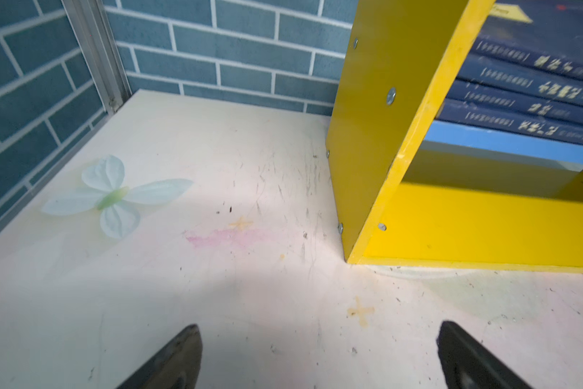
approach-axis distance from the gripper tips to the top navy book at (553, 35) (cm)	13.9
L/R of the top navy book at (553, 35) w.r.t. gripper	right
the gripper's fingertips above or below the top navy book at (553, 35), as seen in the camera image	below
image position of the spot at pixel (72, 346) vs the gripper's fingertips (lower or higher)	lower
